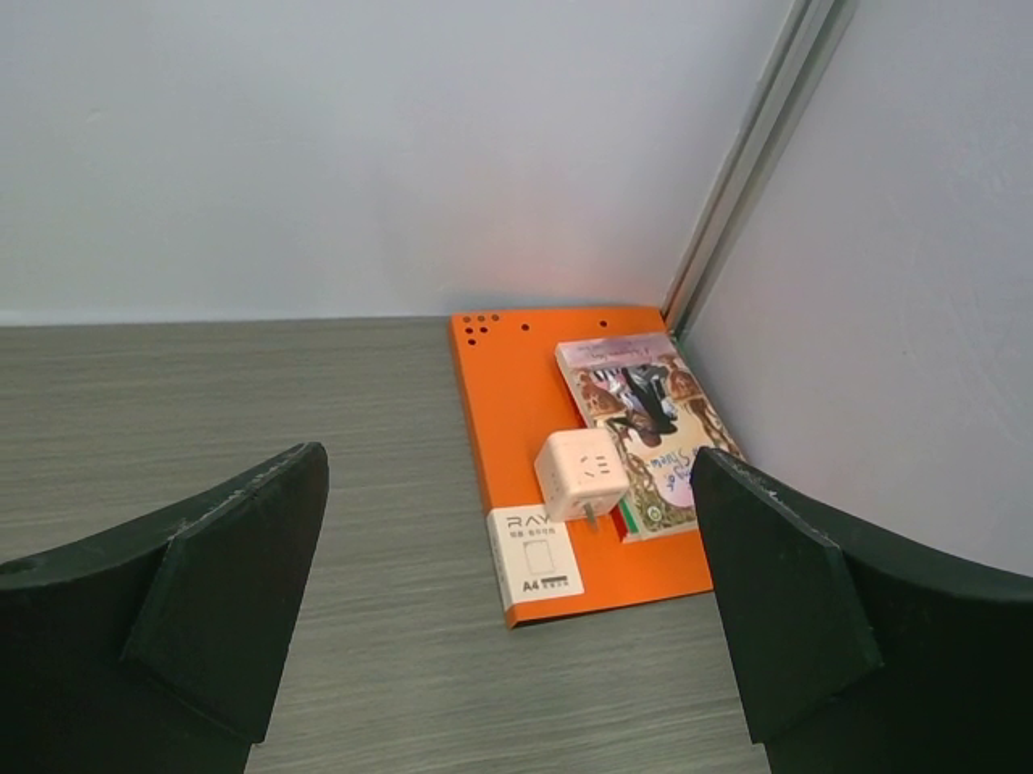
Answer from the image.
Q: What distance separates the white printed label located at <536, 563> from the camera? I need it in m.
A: 0.498 meters
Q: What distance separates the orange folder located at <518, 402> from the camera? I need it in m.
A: 0.593 meters
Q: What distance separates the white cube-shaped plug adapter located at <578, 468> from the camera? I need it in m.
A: 0.498 meters
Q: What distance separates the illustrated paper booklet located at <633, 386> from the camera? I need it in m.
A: 0.595 meters
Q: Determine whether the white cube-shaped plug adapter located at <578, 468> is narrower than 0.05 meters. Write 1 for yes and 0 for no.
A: 0
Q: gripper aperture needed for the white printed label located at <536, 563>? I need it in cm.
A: 6.3 centimeters
